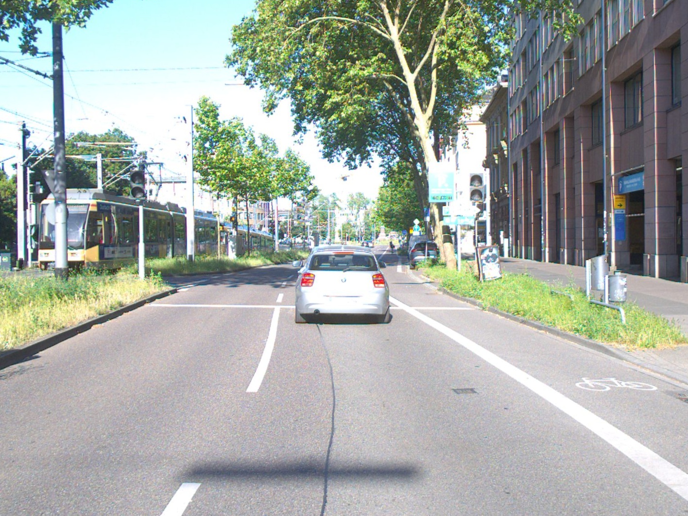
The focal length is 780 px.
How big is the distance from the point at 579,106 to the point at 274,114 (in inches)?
592

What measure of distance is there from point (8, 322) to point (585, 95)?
1162 inches

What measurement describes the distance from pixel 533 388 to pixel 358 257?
5.80 m

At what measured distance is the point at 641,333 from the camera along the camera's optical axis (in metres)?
11.3

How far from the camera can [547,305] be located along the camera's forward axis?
48.3 ft

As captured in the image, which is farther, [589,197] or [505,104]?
[505,104]

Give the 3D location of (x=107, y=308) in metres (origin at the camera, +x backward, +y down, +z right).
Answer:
(-15.43, 0.93, -4.59)

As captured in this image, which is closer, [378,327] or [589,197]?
[378,327]

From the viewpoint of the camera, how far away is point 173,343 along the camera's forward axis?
11857mm

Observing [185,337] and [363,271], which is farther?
[363,271]

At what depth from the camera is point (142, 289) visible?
63.1 ft

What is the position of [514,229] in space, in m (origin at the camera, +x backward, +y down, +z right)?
(-60.54, -2.14, 13.28)

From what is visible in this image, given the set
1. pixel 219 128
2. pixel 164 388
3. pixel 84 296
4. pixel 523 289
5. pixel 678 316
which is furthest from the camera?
pixel 219 128

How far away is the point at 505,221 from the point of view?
6576cm

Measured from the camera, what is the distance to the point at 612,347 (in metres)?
11.1

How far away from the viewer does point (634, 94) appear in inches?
1174

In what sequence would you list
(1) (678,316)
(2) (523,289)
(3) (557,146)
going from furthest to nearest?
(3) (557,146)
(2) (523,289)
(1) (678,316)

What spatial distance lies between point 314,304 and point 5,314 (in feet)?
16.7

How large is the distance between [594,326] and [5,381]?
8.21 meters

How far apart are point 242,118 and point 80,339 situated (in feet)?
132

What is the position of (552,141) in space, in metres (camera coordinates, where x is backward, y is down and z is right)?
(-46.05, -6.62, 12.40)

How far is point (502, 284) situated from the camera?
1963cm

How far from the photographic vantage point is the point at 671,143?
2509 centimetres
